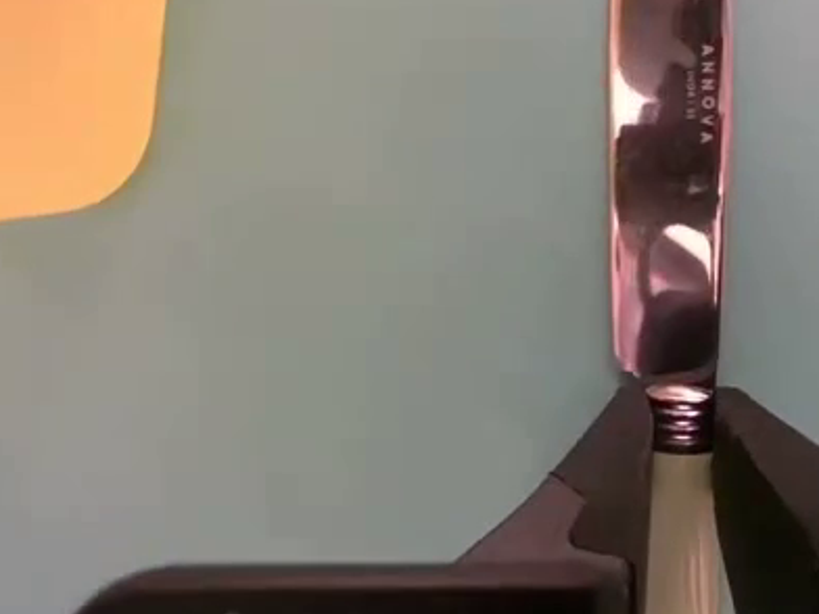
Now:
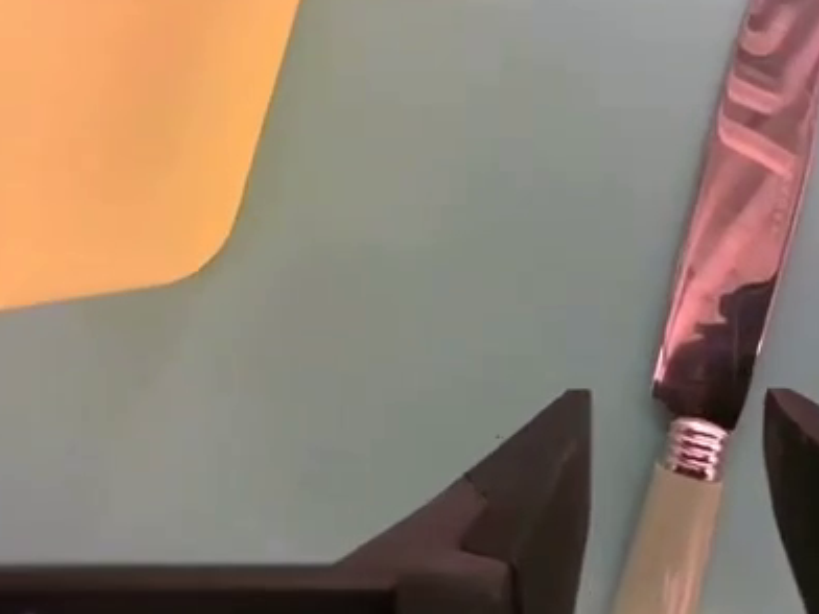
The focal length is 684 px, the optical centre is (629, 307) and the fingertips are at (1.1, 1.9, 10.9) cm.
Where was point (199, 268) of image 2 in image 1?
[111, 192]
